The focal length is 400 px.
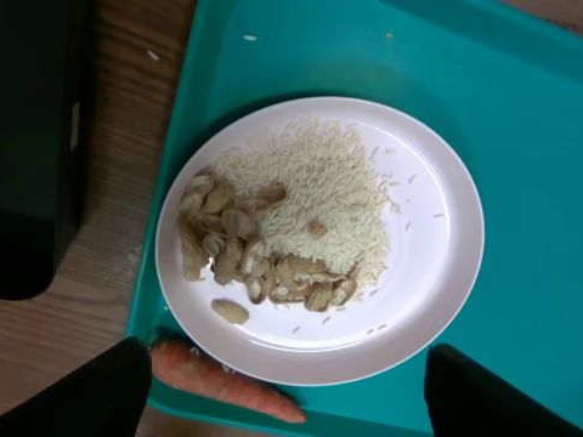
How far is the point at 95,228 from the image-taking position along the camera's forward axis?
0.770 feet

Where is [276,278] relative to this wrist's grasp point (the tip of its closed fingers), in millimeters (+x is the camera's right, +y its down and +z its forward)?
(-7, 1, 133)

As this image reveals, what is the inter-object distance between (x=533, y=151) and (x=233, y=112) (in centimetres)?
17.2

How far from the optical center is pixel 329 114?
0.679 feet

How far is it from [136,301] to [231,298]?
0.189ft

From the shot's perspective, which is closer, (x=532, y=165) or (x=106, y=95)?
(x=106, y=95)

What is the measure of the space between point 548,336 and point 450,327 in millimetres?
76

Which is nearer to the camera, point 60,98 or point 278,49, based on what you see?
point 60,98

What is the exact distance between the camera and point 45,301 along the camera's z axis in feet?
0.831

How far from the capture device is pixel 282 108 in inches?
7.83

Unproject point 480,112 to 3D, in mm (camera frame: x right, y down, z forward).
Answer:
(104, -58, 217)

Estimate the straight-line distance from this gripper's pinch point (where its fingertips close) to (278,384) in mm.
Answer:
215

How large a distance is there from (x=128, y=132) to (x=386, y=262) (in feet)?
0.552

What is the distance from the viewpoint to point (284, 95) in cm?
20.7

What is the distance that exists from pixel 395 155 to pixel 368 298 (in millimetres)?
94

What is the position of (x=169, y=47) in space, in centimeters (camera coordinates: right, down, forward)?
(-6.1, -8.6, 19.7)

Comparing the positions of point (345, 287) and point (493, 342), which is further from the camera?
point (493, 342)

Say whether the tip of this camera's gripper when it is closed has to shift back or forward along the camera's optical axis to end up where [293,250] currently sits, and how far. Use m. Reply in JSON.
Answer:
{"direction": "forward", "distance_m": 0.125}

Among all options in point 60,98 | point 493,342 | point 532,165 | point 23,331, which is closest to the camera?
point 60,98

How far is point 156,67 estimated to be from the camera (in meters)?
0.200

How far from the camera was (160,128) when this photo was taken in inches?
8.38

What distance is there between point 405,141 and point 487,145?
51 millimetres

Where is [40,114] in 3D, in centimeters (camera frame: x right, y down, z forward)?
(-13.3, -5.5, 20.7)

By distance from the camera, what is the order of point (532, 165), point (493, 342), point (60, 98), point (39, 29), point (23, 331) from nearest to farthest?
point (60, 98), point (39, 29), point (532, 165), point (23, 331), point (493, 342)

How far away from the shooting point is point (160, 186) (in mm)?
211

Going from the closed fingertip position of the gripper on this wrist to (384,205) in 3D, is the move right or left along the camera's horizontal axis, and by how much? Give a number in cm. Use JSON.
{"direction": "right", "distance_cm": 5.5}

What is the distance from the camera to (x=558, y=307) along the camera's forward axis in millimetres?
275
